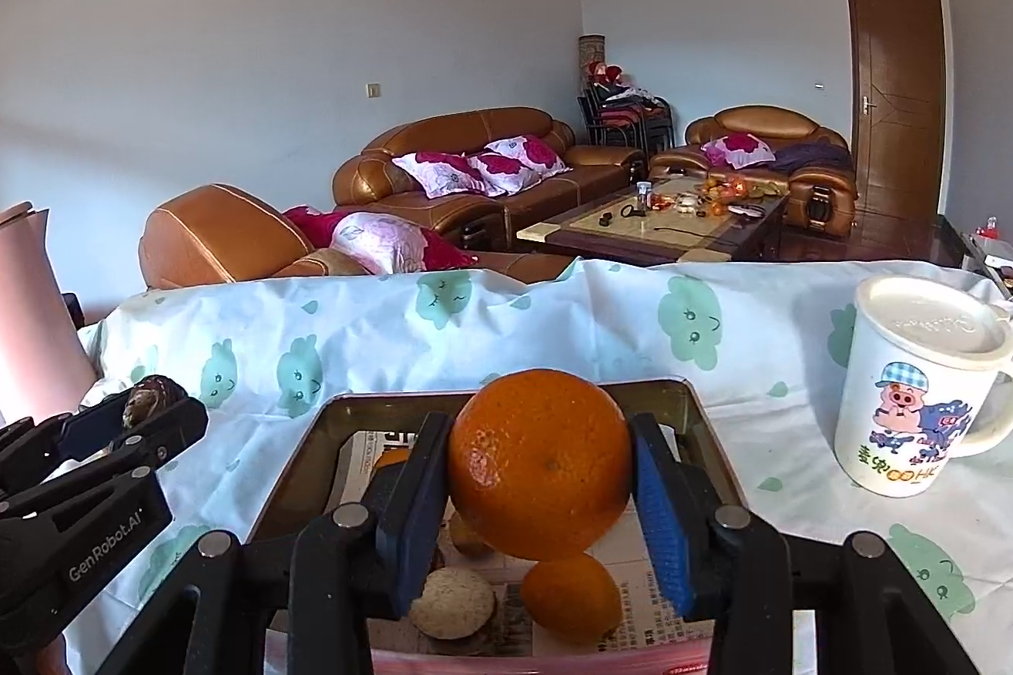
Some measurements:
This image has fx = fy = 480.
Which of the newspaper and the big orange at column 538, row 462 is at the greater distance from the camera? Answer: newspaper
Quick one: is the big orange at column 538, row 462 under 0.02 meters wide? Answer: no
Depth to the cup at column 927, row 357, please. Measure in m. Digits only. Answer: 0.152
